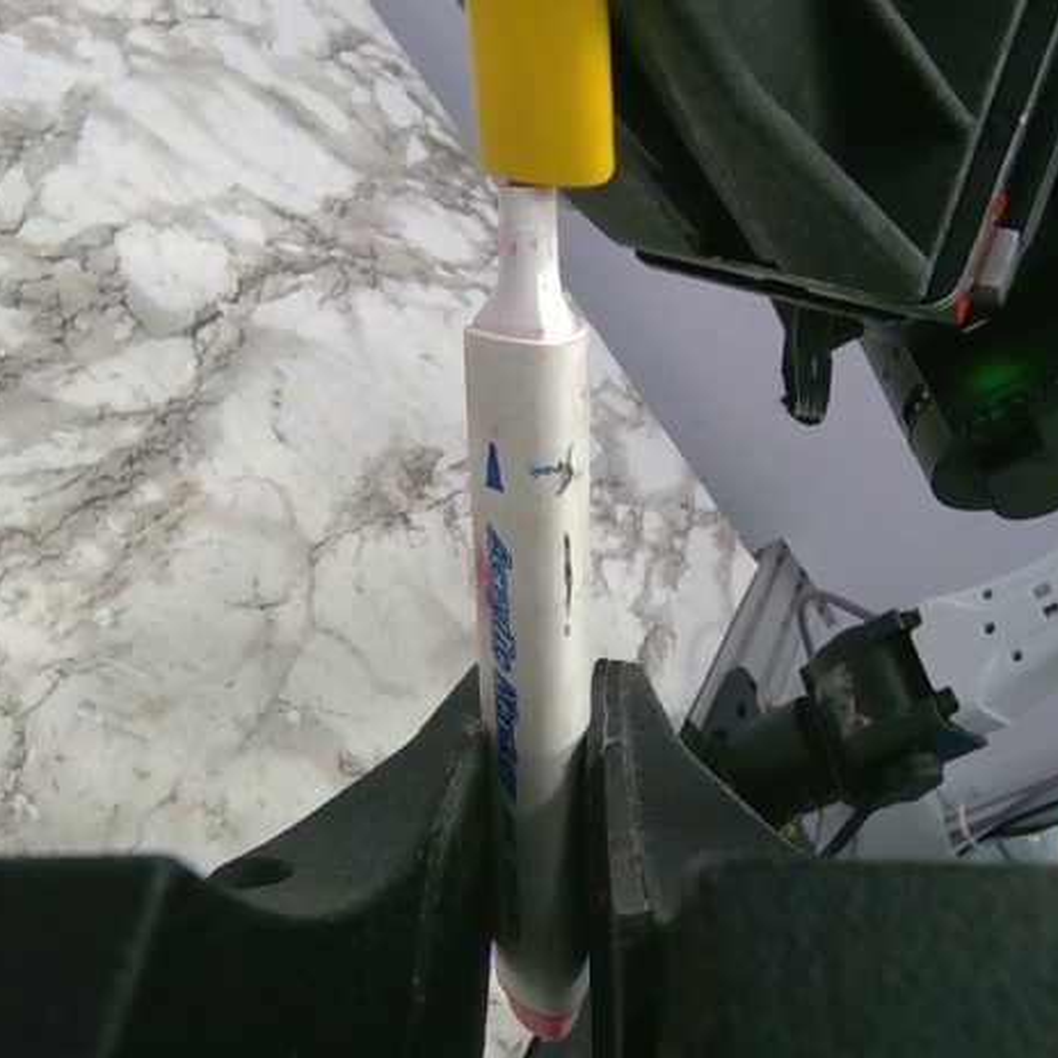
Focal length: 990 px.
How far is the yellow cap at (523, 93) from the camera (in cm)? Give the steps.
Physical size ≈ 1.1 cm
Edges: (476, 96), (610, 89)
Apparent size = √((610 − 476)² + (96 − 89)²) = 134 px
Depth = focal length × physical size / apparent size = 990 × 1.1 / 134 = 8.1 cm
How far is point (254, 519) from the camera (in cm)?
39.0
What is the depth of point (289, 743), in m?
0.351
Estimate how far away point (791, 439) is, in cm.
81.1
